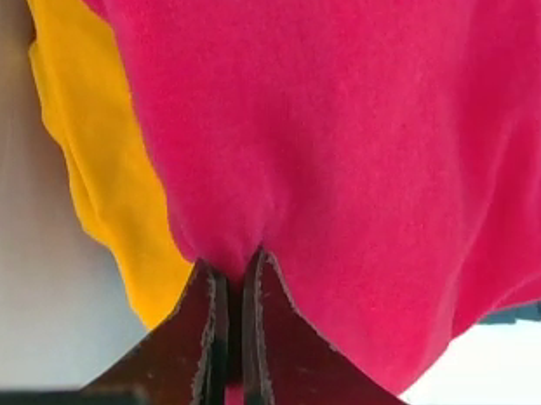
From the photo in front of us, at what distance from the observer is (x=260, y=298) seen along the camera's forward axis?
0.364 feet

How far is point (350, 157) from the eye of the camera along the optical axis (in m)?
0.162

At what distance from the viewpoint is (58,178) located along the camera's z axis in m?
0.334

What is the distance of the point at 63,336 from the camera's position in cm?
34.9

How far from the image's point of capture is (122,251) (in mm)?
310

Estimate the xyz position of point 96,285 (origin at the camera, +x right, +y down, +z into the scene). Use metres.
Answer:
(-0.096, 0.046, 0.373)

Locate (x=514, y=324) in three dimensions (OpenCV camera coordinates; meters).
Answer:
(0.128, 0.064, 0.364)

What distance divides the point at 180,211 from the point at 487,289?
16.0 centimetres

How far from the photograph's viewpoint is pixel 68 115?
0.906 ft

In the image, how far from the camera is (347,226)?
0.163 meters

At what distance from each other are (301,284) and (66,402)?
12.4cm

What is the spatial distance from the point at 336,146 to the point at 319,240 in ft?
0.072

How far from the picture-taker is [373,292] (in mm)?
172

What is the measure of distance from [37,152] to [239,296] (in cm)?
22.8

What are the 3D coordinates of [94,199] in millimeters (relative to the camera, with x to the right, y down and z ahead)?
(-76, -2, 294)

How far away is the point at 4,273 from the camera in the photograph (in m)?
0.302

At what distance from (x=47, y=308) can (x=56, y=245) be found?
1.22 inches

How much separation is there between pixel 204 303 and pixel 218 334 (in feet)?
0.036
